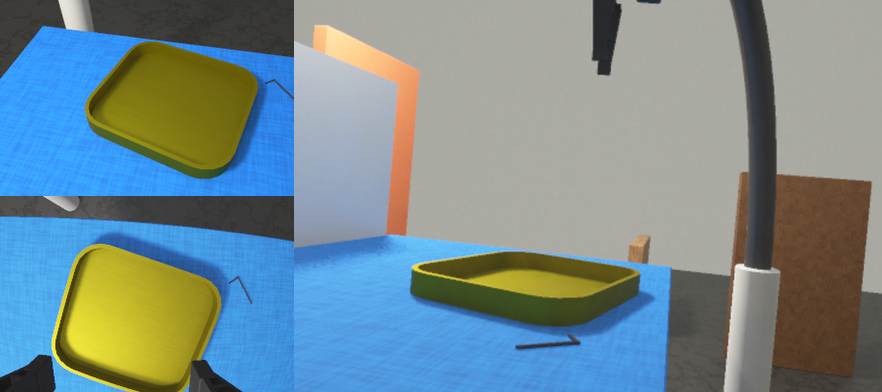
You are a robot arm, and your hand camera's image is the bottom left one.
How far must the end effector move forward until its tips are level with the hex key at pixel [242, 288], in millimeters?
approximately 324 millimeters
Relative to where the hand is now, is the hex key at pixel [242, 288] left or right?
right
